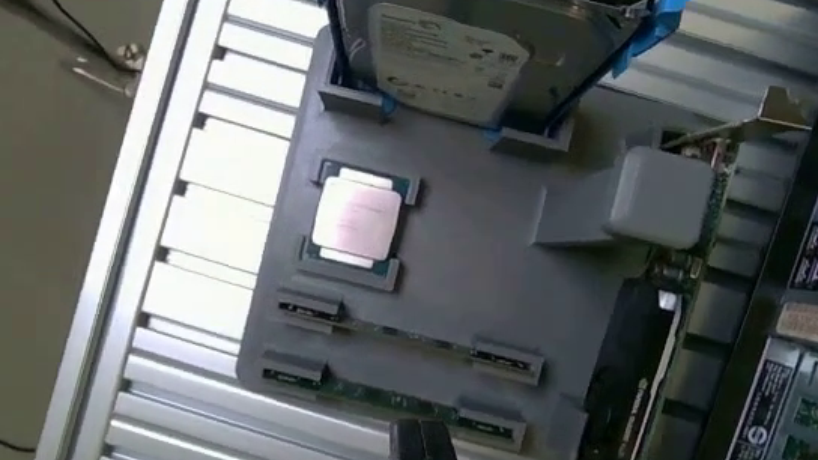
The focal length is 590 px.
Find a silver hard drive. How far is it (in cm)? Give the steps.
Location: (477, 33)
Opposite edges: (335, 0), (611, 63)
Span in pixels = sqrt((611 - 335)^2 + (63 - 0)^2) = 283 px
True span ≈ 10.1 cm
Distance from the camera = focal length * true span / span in pixels = 590 * 10.1 / 283 = 21.1 cm
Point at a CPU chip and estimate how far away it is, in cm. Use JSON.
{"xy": [360, 218], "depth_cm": 31.4}
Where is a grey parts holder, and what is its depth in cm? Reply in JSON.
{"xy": [493, 281], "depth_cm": 32.6}
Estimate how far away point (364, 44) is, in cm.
24.5
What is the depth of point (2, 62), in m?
1.19
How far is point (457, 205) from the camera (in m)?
0.33
